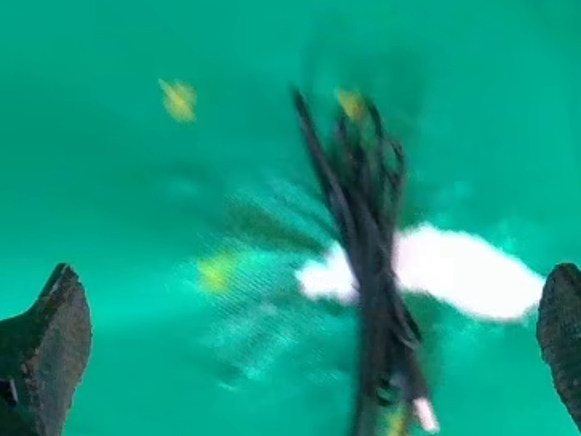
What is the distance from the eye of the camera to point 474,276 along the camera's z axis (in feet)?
0.91

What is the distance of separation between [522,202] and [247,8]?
5.31 inches

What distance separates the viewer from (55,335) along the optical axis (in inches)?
4.75

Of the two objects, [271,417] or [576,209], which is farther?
[576,209]

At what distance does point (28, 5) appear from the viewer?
0.26 m

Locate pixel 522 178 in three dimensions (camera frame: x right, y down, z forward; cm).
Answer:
(9.4, -1.6, 28.8)

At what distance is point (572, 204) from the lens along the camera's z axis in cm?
29.1

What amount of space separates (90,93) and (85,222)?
4.9 centimetres

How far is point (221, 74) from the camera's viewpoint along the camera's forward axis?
27.1 centimetres

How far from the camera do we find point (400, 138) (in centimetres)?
28.1

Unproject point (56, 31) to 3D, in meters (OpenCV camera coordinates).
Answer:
(-0.088, -0.070, 0.261)

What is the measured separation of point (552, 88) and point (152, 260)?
0.592 ft

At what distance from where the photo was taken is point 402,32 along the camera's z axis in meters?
0.29

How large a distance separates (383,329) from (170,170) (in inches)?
3.92

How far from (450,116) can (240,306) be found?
115 mm

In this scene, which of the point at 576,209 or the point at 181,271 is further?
the point at 576,209

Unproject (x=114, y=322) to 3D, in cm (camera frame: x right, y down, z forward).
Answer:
(-6.3, 3.8, 24.7)

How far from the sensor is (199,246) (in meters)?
0.26

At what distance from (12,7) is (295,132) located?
0.12m

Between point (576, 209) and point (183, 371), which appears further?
point (576, 209)

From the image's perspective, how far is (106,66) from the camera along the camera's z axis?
0.26 meters
